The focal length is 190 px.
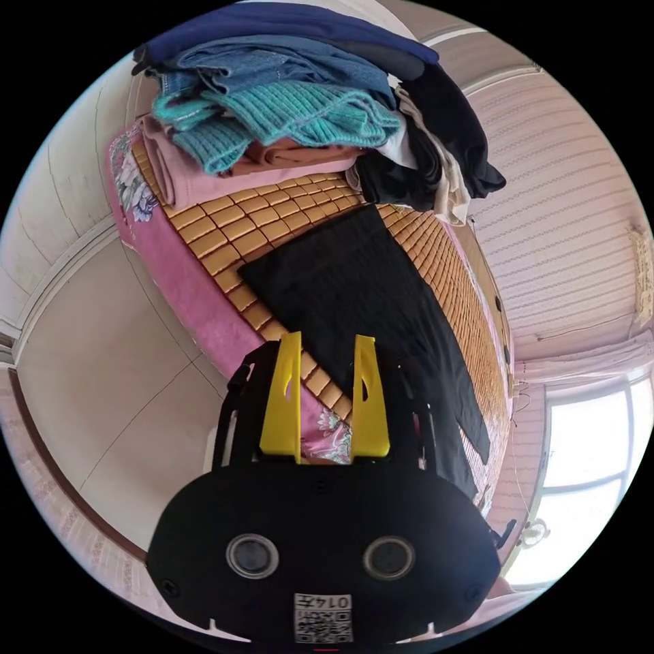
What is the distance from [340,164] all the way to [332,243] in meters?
0.185

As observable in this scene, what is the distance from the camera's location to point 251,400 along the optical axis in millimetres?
76

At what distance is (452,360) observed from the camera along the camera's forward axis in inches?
16.00

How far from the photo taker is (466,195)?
25.6 cm

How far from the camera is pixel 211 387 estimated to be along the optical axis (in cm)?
59.3

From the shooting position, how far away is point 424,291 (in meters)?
0.377

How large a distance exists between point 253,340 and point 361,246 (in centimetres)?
23.2

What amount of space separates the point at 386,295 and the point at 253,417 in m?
0.286

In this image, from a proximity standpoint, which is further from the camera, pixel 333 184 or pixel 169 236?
pixel 333 184

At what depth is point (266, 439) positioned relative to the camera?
6.2cm

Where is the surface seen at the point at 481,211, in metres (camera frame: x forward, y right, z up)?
(1.205, 1.402, 1.126)

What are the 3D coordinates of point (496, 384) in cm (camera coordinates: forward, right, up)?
(78.9, 91.5, -27.5)

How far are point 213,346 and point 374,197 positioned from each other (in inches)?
15.17

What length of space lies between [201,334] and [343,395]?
0.188 meters

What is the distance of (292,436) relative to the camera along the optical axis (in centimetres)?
6.4

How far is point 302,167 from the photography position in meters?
0.226

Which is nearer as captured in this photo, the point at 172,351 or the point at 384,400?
the point at 384,400

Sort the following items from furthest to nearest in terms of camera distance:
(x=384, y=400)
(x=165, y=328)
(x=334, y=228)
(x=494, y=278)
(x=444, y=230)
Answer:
(x=494, y=278) > (x=444, y=230) > (x=165, y=328) > (x=334, y=228) > (x=384, y=400)

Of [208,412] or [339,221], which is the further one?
[208,412]

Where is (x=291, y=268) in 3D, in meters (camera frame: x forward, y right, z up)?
(0.223, -0.045, 0.080)

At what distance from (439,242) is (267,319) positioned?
704 millimetres

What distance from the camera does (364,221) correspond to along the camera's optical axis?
0.320 metres

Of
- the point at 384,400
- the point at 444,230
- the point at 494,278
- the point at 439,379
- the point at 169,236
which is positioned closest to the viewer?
the point at 384,400
